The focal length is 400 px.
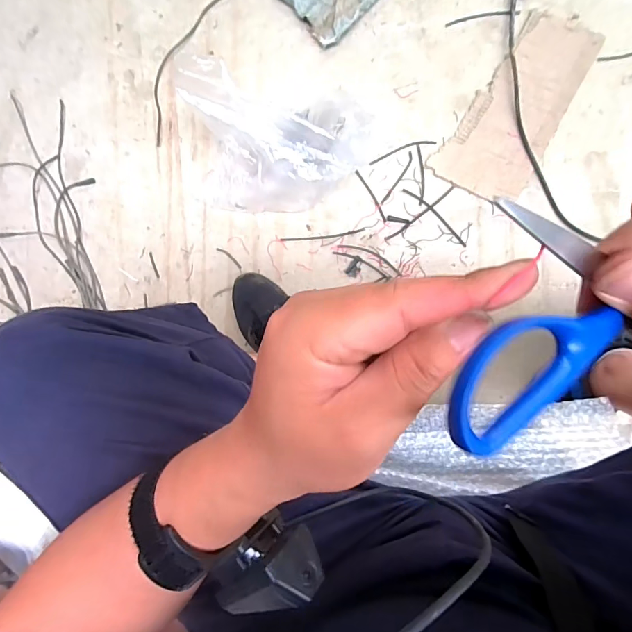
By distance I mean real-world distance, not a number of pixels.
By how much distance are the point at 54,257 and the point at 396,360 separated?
2.853 ft

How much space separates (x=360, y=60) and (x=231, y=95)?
0.27 m

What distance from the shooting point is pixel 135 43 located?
749 millimetres

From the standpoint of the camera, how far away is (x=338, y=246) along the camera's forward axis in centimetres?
70.7

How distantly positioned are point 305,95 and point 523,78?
0.36 metres

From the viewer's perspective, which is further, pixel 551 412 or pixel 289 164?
pixel 289 164

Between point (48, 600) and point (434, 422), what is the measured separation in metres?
0.40

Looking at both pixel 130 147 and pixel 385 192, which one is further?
pixel 130 147

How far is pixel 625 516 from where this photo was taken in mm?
311

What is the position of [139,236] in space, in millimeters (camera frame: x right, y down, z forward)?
(-341, -153, 768)

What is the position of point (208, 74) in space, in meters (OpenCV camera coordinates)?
(-0.147, -0.328, 0.541)

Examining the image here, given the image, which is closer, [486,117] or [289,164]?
[289,164]

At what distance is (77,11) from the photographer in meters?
0.77

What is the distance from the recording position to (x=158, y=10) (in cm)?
73.7

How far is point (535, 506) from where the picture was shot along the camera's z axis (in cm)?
36.1

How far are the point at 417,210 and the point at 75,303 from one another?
0.68 m

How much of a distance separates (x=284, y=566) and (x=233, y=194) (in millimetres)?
617

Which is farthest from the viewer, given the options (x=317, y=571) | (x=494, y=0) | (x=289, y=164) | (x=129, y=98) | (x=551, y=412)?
(x=129, y=98)

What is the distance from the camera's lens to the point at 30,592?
0.23 meters

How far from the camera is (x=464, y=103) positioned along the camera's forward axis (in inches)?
26.16

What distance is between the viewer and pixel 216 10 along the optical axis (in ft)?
2.37

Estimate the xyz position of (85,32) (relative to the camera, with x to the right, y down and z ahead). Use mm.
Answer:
(-441, -542, 763)

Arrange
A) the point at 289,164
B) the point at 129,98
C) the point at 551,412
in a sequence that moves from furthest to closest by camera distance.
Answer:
the point at 129,98 → the point at 289,164 → the point at 551,412
